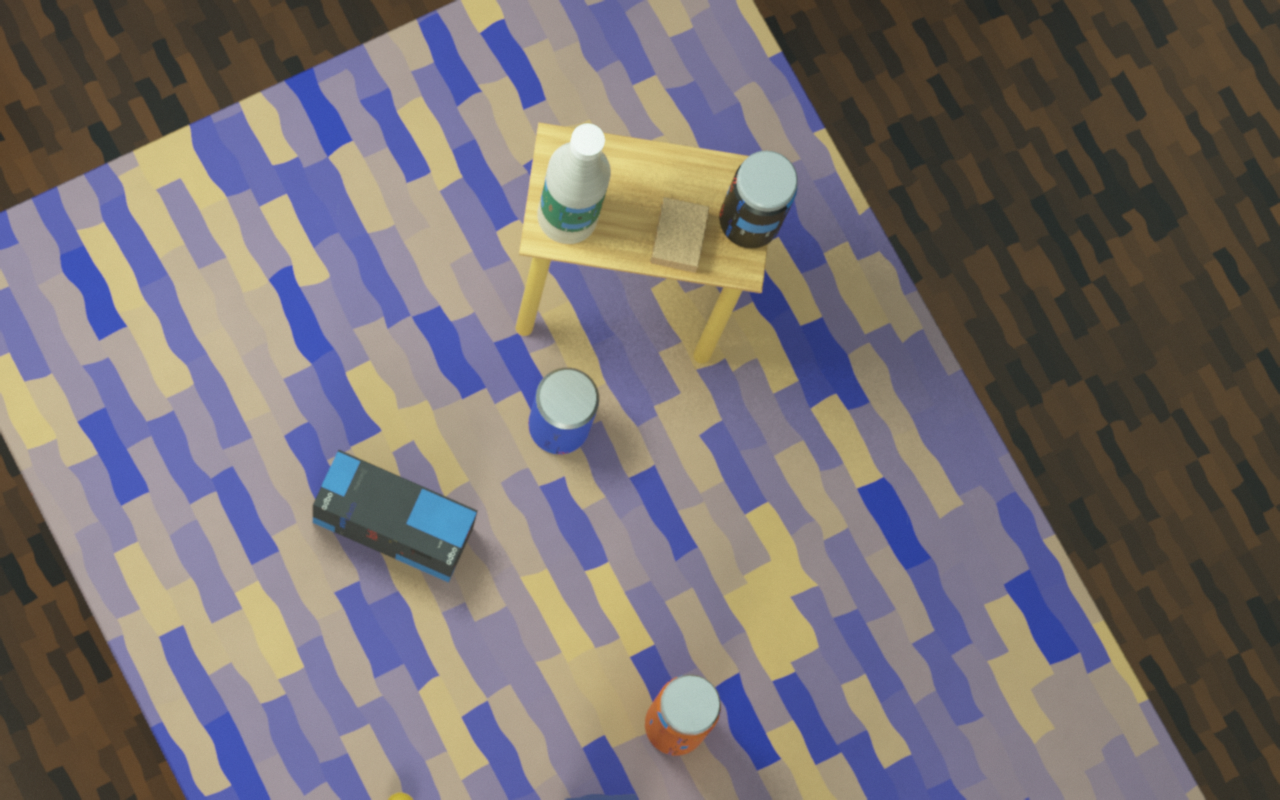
(1) I need to know if the jar at [682, 714] is closer than 600 centimetres to the camera. Reply YES or NO.
Solution: YES.
(2) Tell me if the surface at [843, 314] is beyond 300 centimetres from the camera. Reply YES or NO.
Solution: YES.
(3) Looking at this photo, what's the depth of the surface at [350, 242]?
Solution: 351 centimetres.
(4) Which has the larger distance to the camera, the surface at [822, 109] or the surface at [131, 253]?
Solution: The surface at [822, 109].
(5) How far apart are the box at [679, 235] and the jar at [682, 714] in real space, point to point?
Solution: 48 centimetres.
(6) Where along the depth axis is the box at [679, 235], counting from the camera?
Solution: 320 centimetres.
(7) Tell me how far it is between the surface at [350, 242] and the surface at [1088, 797].
Solution: 98 centimetres.
